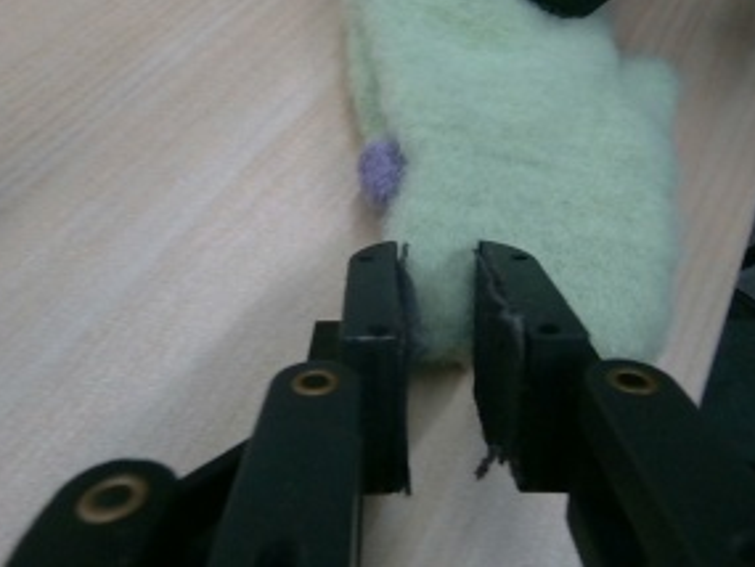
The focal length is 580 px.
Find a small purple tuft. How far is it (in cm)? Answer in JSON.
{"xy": [382, 162], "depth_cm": 10.4}
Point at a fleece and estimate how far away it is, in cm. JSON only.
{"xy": [515, 120], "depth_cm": 10.7}
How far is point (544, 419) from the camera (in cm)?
7.0
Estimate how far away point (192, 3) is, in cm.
14.2
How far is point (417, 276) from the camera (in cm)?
9.3
